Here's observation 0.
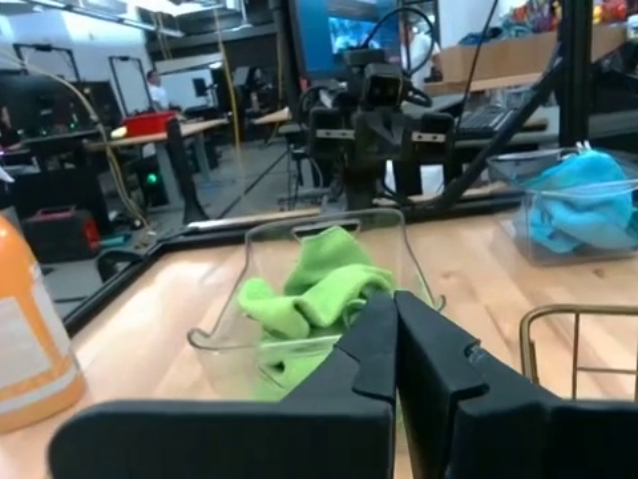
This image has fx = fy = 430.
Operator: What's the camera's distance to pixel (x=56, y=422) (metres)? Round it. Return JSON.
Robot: {"result_m": 0.40}
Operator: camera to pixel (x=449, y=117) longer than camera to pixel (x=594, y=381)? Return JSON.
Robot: {"result": true}
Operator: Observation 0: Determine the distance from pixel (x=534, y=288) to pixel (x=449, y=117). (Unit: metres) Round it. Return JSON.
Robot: {"result_m": 0.24}
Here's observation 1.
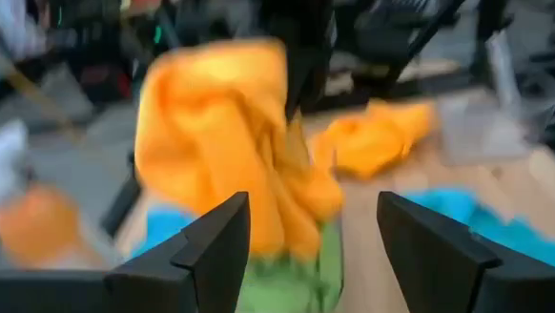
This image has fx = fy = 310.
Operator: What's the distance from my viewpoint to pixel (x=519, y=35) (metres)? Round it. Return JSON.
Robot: {"result_m": 2.48}
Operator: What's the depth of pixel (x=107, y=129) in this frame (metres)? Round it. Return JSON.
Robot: {"result_m": 3.22}
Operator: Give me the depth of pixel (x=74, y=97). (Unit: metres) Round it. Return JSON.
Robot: {"result_m": 4.19}
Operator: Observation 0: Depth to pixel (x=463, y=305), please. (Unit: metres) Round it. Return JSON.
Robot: {"result_m": 0.47}
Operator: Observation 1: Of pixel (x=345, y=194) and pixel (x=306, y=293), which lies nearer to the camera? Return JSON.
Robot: {"result": "pixel (x=306, y=293)"}
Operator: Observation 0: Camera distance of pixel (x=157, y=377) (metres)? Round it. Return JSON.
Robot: {"result_m": 0.45}
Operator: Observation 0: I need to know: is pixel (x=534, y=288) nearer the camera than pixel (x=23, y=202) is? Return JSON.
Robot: {"result": true}
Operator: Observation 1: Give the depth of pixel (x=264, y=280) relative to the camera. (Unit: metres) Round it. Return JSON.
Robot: {"result_m": 0.35}
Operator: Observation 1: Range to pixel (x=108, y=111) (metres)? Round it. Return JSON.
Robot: {"result_m": 3.65}
